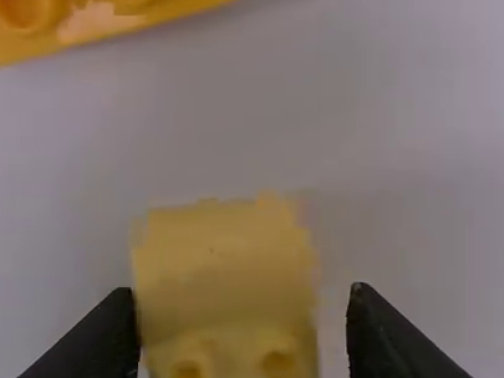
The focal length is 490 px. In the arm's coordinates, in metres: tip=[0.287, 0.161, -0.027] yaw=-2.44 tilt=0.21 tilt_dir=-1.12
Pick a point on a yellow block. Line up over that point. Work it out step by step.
Yellow block: at (228, 279)
Where the gripper would land: (242, 312)
Gap right in the image ≈ -0.002 m
Gap up in the image ≈ 0.013 m
Image right, in the arm's axes = (cos(yaw), sin(yaw)) = (cos(-2.44), sin(-2.44)) = (-0.764, -0.645)
Image up, in the arm's axes = (-sin(yaw), cos(yaw)) = (0.645, -0.764)
Move = gap right * image right + gap up * image up = -0.002 * (-0.764, -0.645) + 0.013 * (0.645, -0.764) = (0.010, -0.009) m
Target = tip + move = (0.287, 0.161) + (0.010, -0.009) = (0.297, 0.152) m
Length of the move = sqrt(0.010^2 + (-0.009)^2) = 0.013 m
Lined up to begin with (within 0.02 m)? 0.013 < 0.02, so yes
